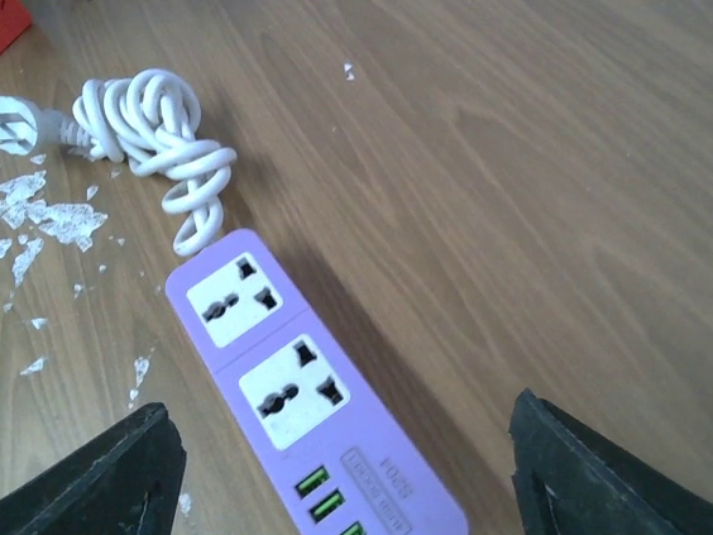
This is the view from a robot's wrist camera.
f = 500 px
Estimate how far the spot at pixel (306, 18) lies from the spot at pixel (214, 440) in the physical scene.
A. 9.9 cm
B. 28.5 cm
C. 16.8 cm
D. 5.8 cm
B
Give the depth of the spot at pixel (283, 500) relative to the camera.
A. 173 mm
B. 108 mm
A
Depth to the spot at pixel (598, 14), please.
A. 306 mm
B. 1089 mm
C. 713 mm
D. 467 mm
A
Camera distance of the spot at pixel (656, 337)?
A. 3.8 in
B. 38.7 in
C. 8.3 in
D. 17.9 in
C
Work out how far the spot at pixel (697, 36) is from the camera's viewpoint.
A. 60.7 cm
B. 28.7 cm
B
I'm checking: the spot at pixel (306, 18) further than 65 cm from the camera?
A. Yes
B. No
B
